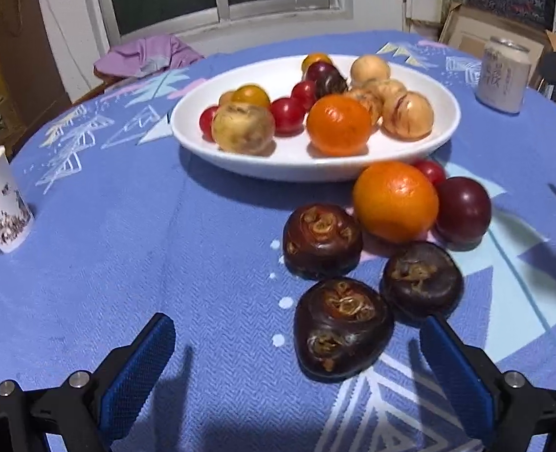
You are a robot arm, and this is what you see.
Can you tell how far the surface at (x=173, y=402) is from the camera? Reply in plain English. It's 4.5 in away.
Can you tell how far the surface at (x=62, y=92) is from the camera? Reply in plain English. It's 39.9 in away.
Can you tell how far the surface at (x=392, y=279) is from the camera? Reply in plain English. It's 5.1 in away.
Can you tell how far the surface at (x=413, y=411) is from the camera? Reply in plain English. It's 3.9 in away.
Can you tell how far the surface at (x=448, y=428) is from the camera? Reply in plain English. It's 3.5 in away.
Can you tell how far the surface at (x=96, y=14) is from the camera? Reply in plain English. It's 36.2 in away.
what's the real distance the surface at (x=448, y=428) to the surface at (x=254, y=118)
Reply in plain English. 8.4 in
